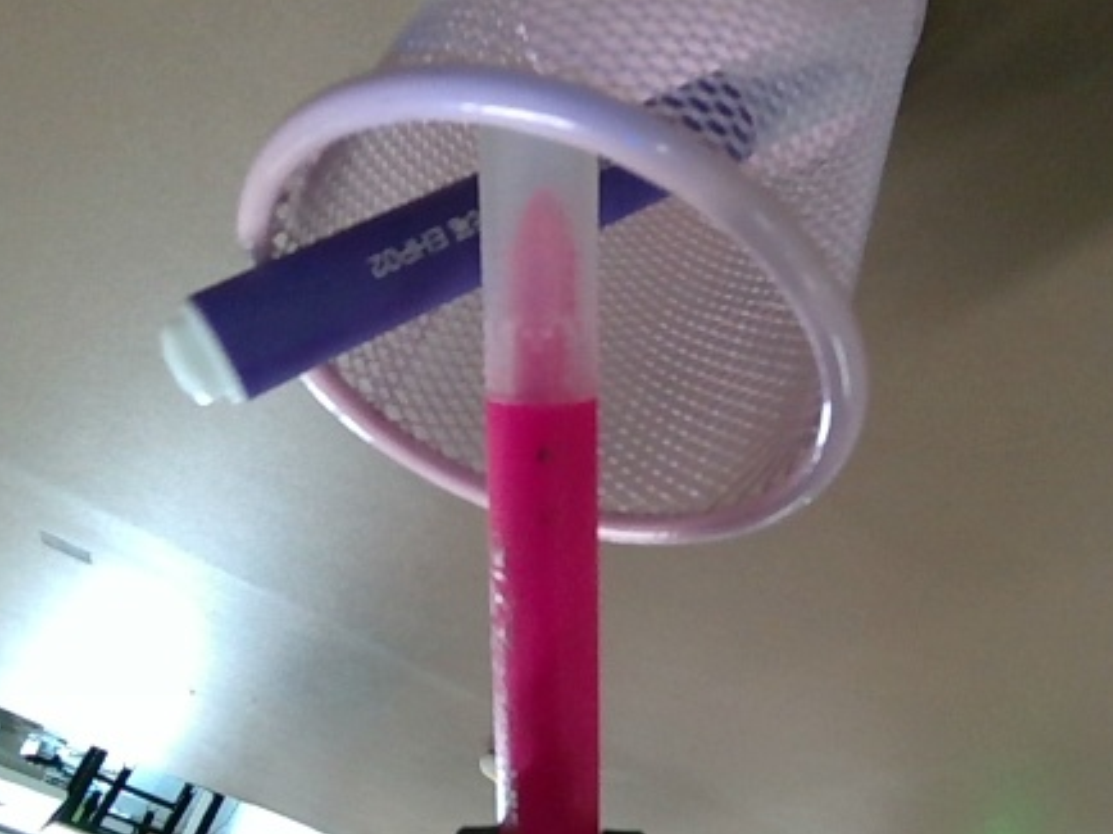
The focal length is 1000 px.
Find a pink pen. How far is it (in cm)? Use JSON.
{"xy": [544, 681], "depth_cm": 13.2}
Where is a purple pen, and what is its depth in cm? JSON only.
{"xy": [398, 252], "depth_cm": 12.6}
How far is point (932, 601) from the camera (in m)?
0.340
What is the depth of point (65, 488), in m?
0.487
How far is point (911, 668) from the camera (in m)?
0.387
